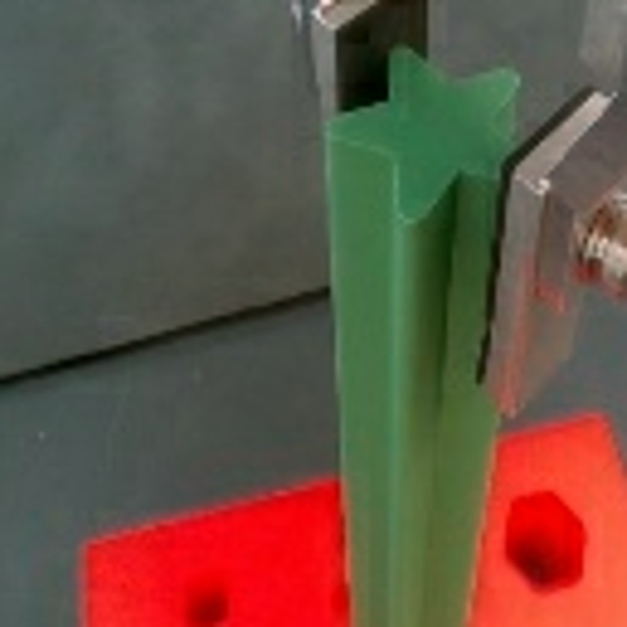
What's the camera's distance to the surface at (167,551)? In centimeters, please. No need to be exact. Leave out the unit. 31
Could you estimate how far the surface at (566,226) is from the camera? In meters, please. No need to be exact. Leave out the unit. 0.10
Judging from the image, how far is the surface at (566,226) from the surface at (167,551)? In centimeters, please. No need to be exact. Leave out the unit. 24
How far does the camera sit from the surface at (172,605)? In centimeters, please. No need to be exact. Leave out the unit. 30
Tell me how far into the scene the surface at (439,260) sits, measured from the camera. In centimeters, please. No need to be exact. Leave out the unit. 13
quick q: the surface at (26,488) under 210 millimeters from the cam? no
